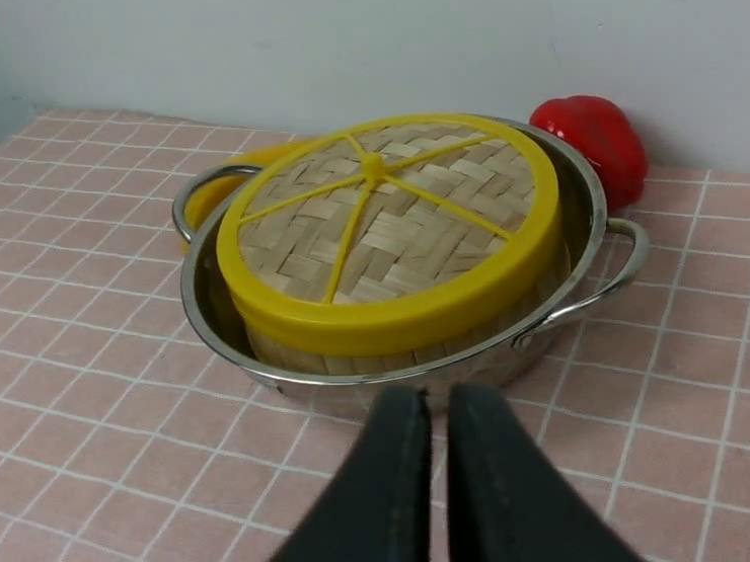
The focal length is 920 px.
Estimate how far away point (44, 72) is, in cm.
100.2
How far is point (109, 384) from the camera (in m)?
0.638
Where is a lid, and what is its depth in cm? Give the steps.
Position in the image: (391, 231)
Opposite edges: (227, 284), (557, 187)
Apparent size = sqrt((557 - 227)^2 + (284 - 187)^2) = 344 px
Real size ≈ 20.8 cm
Distance = focal length * real size / apparent size = 920 * 20.8 / 344 = 55.6 cm
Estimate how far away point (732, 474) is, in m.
0.474
